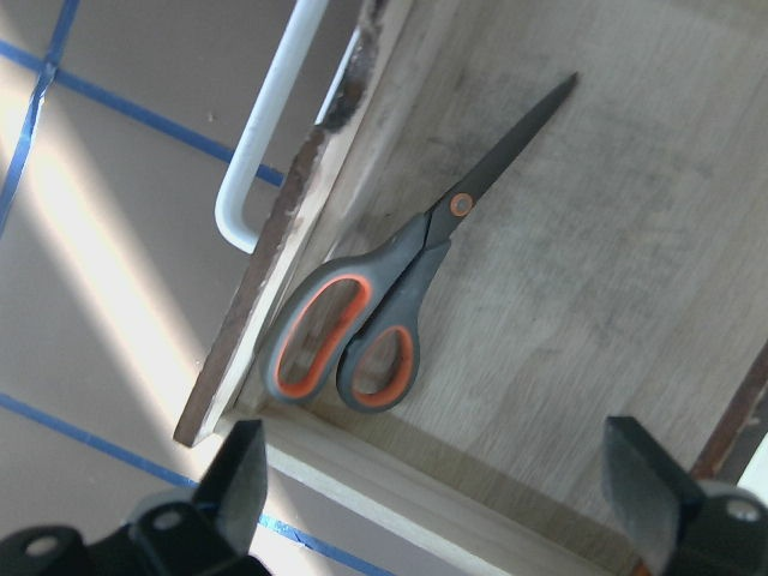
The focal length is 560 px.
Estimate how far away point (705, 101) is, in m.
0.249
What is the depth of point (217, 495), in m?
0.106
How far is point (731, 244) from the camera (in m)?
0.254
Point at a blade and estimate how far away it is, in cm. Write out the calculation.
Location: (447, 216)
Opposite edges: (427, 237), (558, 85)
Size in pixels = sqrt((558 - 427)^2 + (237 - 85)^2) = 201 px
Real size ≈ 9.3 cm
Depth = focal length * real size / size in pixels = 560 * 9.3 / 201 = 25.9 cm
